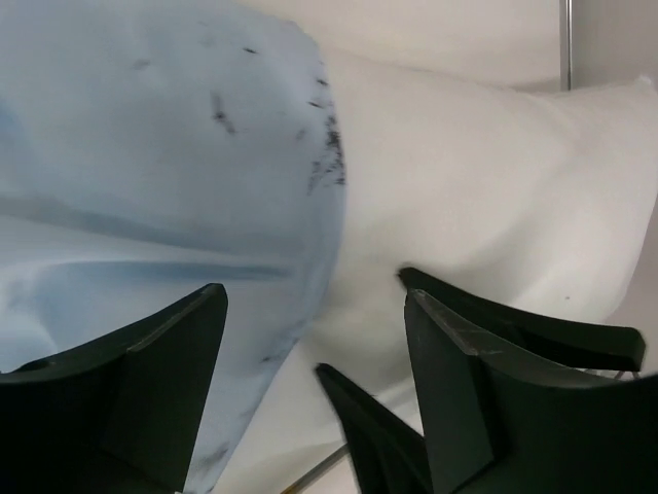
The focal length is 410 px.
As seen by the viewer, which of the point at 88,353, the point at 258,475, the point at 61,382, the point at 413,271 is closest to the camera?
the point at 61,382

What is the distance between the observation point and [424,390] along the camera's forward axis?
119mm

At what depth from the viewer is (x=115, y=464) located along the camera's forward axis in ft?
0.250

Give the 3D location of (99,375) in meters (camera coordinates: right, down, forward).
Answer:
(-0.040, 0.022, 0.070)

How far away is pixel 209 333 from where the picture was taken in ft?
0.428

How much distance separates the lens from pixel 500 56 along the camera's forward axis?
494 millimetres

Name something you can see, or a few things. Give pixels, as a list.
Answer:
- pillow [483, 175]
- pillowcase [154, 154]

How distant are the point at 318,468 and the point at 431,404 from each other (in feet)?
1.513

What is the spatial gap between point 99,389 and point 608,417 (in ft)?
0.249

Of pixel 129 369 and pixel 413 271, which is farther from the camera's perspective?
pixel 413 271

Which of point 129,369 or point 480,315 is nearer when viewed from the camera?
point 129,369

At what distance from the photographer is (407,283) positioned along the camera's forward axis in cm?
23.8

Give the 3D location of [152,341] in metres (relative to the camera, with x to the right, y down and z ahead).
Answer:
(-0.040, 0.020, 0.091)

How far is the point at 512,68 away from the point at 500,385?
0.553m

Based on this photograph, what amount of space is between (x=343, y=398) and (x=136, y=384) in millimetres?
129

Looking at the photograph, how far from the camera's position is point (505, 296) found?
11.67 inches

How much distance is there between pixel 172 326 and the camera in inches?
3.99

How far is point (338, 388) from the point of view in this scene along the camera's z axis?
193mm
